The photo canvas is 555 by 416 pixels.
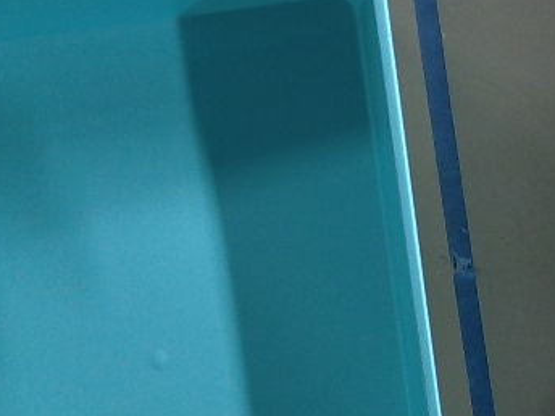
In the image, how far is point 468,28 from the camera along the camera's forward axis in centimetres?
32.6

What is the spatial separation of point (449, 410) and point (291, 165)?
132mm

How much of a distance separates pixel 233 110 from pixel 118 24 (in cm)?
6.2

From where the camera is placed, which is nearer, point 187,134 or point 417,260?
point 417,260

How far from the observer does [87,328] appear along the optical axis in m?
0.354

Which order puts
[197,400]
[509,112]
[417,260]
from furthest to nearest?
[197,400] > [509,112] > [417,260]

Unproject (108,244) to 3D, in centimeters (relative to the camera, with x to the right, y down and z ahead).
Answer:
(-7.5, 1.7, 35.1)

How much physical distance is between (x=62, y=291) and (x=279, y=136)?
0.400ft

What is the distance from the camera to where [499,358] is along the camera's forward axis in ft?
1.076

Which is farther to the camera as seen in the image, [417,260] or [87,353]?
[87,353]

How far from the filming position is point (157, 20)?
0.344 metres

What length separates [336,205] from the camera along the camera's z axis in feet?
1.100

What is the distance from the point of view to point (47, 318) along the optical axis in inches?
14.03

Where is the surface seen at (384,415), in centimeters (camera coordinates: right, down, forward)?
(4.9, 9.4, 33.5)

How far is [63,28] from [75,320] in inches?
5.11

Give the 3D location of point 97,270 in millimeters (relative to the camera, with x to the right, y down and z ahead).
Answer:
(-81, 28, 352)

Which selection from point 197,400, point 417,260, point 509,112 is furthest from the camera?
point 197,400

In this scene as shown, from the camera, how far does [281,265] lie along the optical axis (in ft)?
1.115

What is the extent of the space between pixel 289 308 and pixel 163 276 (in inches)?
2.31

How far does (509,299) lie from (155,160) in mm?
170

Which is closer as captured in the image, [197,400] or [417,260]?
[417,260]

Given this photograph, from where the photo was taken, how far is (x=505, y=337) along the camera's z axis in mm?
327

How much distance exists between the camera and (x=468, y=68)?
32.6cm
